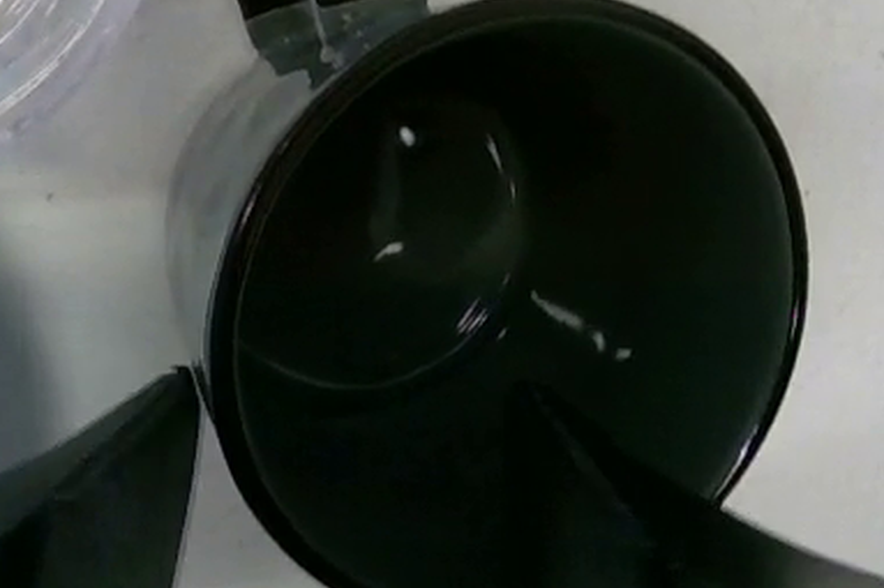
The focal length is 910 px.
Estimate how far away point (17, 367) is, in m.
0.18
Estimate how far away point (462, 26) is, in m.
0.11
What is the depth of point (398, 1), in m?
0.11
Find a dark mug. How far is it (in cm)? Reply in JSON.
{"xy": [448, 210], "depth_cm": 20.0}
